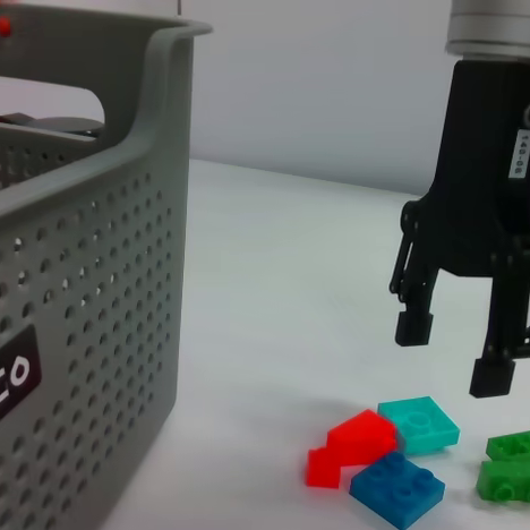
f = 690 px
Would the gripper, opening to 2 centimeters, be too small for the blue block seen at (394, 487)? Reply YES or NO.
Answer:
YES
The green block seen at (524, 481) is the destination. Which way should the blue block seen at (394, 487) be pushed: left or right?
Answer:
right
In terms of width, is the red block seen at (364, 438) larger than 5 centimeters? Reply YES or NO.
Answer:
NO
